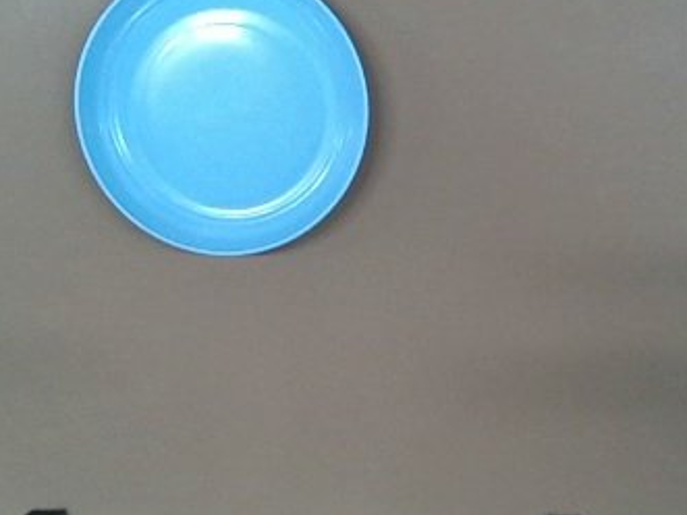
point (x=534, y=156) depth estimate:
560 mm
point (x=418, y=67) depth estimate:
550 mm
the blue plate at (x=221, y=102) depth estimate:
557 mm
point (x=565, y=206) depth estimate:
566 mm
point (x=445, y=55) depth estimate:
547 mm
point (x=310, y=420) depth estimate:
614 mm
